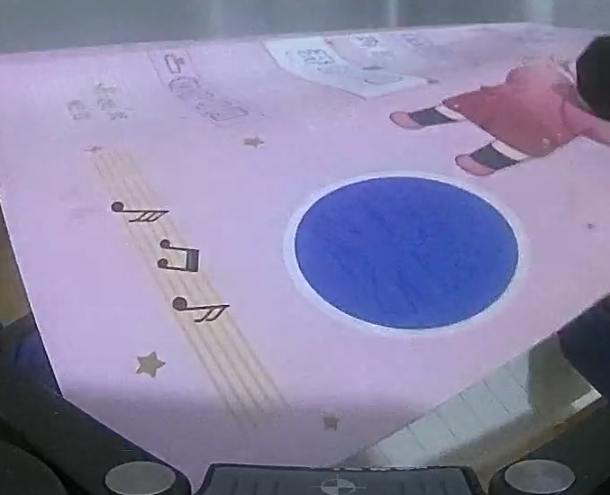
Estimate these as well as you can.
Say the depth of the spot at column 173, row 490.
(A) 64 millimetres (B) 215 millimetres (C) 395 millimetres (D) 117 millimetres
A
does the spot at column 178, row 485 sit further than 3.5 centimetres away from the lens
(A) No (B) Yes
B
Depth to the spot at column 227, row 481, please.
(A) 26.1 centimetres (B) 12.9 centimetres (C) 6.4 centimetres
C
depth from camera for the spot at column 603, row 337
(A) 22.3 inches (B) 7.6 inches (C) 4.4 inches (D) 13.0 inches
C
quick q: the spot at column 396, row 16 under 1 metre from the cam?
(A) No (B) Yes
B
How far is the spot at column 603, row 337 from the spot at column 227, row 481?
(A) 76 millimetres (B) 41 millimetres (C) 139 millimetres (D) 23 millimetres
A
